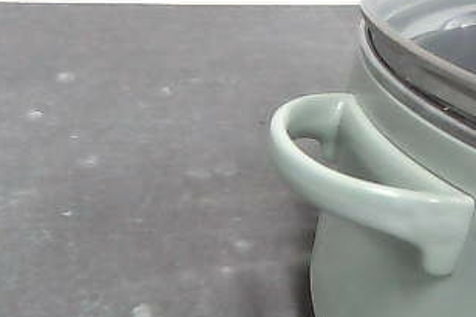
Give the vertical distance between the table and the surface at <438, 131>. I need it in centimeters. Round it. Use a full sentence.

The surface at <438, 131> is 13 cm above the table.

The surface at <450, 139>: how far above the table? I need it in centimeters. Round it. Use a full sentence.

Relative to the table, the height of the surface at <450, 139> is 13 cm.

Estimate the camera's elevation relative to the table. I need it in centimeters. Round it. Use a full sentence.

The camera is 21 cm above the table.

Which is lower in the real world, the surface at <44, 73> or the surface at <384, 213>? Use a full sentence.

Of the surface at <44, 73> and the surface at <384, 213>, the surface at <44, 73> is lower.

